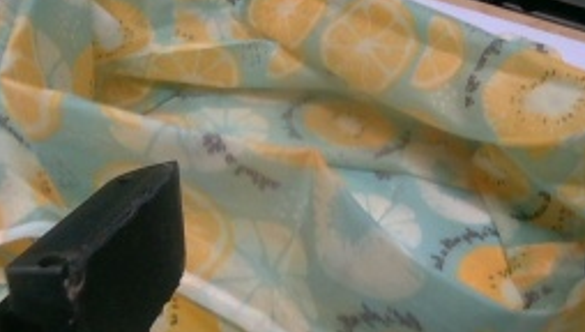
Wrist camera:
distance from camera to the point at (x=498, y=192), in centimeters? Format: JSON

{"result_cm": 23.4}

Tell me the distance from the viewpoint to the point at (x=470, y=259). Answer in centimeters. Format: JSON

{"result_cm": 20.9}

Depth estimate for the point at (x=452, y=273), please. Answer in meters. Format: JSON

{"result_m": 0.203}

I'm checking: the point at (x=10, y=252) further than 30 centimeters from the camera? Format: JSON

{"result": false}

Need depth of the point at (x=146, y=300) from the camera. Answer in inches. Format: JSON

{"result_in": 3.4}

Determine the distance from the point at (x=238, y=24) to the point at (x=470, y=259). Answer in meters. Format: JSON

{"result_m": 0.174}

